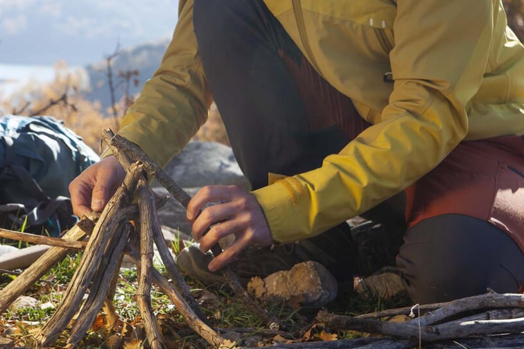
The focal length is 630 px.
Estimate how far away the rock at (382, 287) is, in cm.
259.4
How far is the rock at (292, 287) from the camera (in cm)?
243.8
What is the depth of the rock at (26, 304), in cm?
246.3
